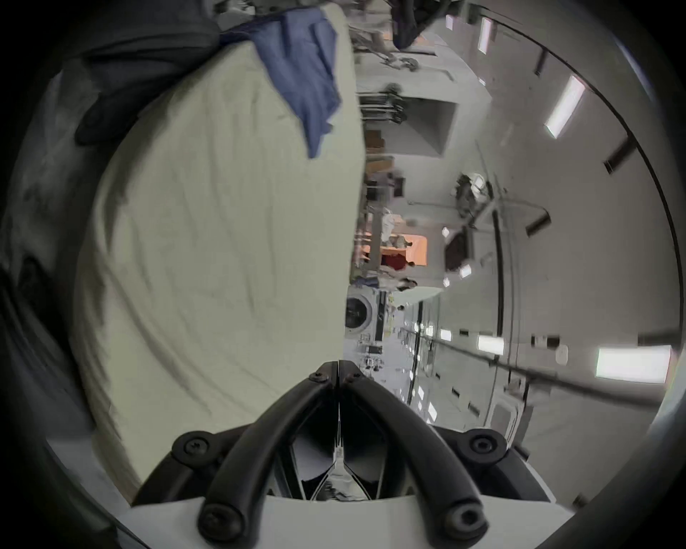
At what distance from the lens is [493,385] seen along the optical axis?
17.235ft

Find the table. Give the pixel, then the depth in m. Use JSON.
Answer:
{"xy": [222, 242], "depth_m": 0.235}

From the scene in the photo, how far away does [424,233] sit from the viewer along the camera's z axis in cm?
728.1

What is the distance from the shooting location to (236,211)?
25.2 centimetres

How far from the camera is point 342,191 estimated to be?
855 millimetres

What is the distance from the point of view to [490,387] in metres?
5.454

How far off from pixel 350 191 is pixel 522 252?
6.715 metres

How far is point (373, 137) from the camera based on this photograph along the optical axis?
501.4cm

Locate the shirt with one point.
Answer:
(305, 75)

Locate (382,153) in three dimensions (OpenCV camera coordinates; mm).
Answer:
(1140, -3496, 5139)

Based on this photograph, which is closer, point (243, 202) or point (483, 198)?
point (243, 202)

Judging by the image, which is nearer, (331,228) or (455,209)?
(331,228)

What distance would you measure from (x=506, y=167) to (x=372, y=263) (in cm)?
743.5

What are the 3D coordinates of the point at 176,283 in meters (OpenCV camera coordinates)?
(-0.178, 0.009, 0.169)

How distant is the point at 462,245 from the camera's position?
5682 mm

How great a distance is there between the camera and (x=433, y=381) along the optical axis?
8103mm

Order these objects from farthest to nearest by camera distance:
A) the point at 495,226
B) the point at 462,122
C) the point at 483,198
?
1. the point at 483,198
2. the point at 495,226
3. the point at 462,122

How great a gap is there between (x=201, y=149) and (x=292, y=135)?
9.74 inches

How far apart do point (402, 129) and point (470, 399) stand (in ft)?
34.664
